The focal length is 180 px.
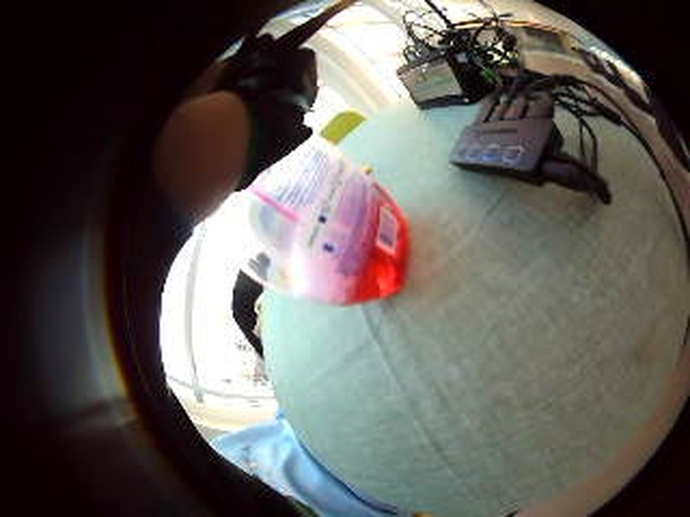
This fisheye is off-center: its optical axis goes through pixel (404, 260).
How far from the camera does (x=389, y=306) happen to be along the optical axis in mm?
126

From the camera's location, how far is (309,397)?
126 millimetres

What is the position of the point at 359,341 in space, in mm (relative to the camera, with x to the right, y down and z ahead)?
(-36, 64, 128)

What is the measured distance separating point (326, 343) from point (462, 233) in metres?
0.15

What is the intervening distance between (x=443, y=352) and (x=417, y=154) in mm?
214

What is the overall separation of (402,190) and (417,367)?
16.0 cm

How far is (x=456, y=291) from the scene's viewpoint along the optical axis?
0.10m

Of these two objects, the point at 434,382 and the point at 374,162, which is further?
the point at 374,162

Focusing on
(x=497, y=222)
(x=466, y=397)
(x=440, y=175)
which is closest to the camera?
(x=466, y=397)

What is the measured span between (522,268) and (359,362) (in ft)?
0.42

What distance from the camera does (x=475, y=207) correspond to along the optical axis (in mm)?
116

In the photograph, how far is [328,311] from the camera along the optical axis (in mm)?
164

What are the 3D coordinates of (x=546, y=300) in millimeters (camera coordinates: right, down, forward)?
(72, 20, 69)

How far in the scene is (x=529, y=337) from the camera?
0.07 m

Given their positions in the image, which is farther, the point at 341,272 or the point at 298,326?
the point at 298,326

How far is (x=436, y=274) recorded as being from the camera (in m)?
0.11

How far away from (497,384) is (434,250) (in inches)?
3.64

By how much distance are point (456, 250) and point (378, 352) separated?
0.292 feet

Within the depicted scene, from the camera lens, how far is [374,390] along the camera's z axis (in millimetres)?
101

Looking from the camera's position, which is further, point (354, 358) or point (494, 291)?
point (354, 358)

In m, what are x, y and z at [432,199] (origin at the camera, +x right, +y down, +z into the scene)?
(0.024, -0.053, 0.145)

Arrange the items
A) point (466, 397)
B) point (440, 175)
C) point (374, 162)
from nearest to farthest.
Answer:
point (466, 397)
point (440, 175)
point (374, 162)

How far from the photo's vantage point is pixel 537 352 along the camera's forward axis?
0.203ft
